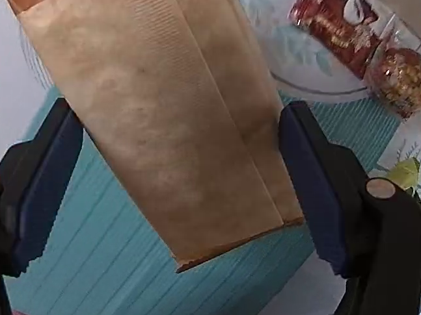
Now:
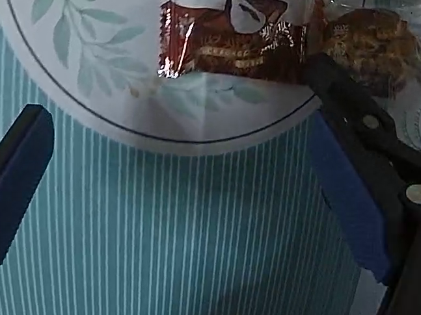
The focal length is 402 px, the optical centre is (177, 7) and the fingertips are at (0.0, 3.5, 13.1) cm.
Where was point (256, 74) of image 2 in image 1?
[338, 53]
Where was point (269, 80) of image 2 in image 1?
[342, 62]
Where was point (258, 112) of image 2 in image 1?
[323, 80]
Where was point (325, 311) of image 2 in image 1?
[265, 277]
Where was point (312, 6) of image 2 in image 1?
[388, 29]
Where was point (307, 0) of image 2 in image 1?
[388, 24]
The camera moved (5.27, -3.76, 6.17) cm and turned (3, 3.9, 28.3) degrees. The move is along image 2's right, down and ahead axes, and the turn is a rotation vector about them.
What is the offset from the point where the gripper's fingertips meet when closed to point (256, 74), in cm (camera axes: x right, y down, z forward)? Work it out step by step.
Match in image 1: (338, 53)
Lens distortion: too large to triangulate
Estimated depth: about 17.4 cm
Right of the camera = (x - centre x) * depth / focal length = (256 - 177) * 17.4 / 402 = 3.4 cm
Down from the camera = (y - centre y) * depth / focal length = (74 - 7) * 17.4 / 402 = 2.9 cm
Offset = (right, down, depth) - fingertips = (3.4, 2.9, 17.4) - (0.0, 3.5, 13.1) = (3.4, -0.6, 4.3) cm
Between the fingers? no
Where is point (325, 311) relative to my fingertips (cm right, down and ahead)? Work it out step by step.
Match in image 1: (265, 277)
Lens distortion: too large to triangulate
Estimated depth: about 17.9 cm
Right of the camera: about 9.0 cm
Down from the camera: about 18.5 cm
Offset = (right, down, depth) - fingertips = (9.0, 18.5, 17.9) - (0.0, 3.5, 13.1) = (9.0, 15.0, 4.8) cm
Between the fingers? no
